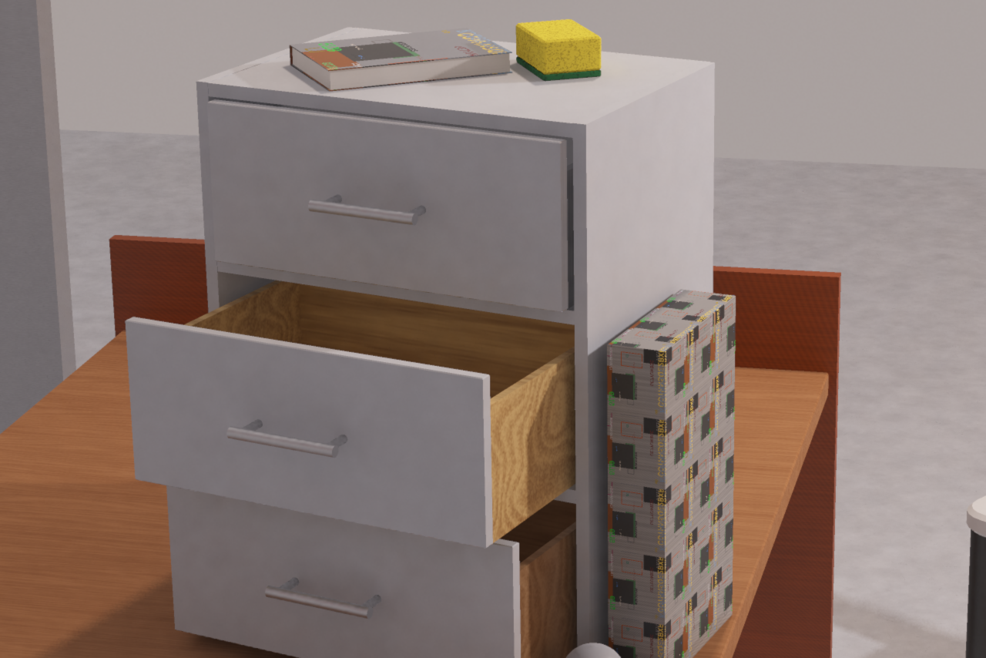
how far away is the book at <399, 58> from the camera in this shot
In m, please.
Answer:
2.46
Work out whether the spot at pixel <812, 591> or the box at <671, 477> is the more distant one.
Answer:
spot at pixel <812, 591>
the spot at pixel <2, 293> or the sponge at <558, 50> nearer to camera
Answer:
sponge at <558, 50>
